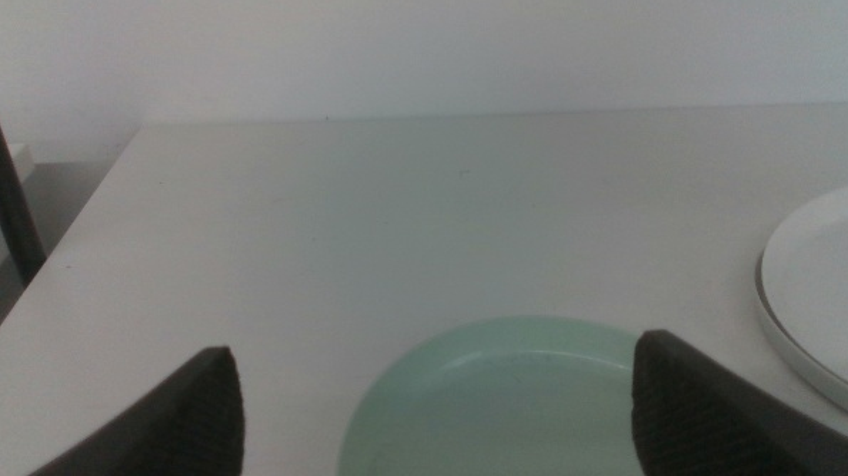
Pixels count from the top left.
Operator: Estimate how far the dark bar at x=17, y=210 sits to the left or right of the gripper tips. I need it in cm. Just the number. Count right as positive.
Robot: -26.8
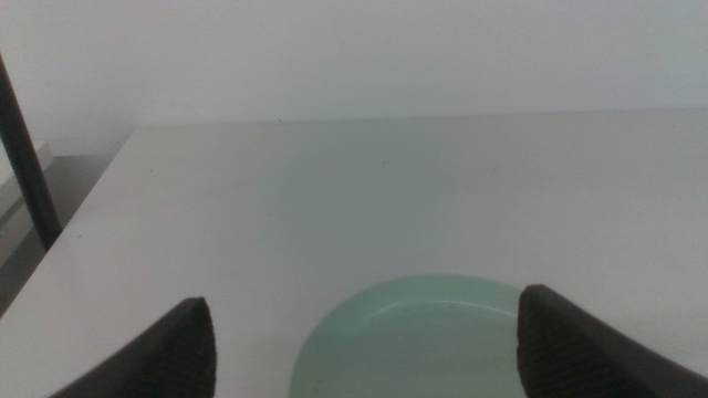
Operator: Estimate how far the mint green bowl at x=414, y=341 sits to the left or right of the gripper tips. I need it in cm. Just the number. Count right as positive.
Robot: +3.4
